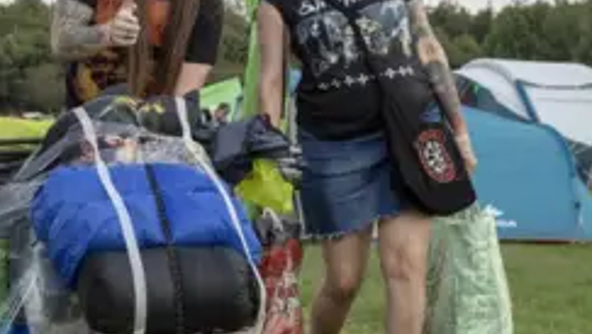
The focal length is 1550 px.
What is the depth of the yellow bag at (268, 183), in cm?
427.3
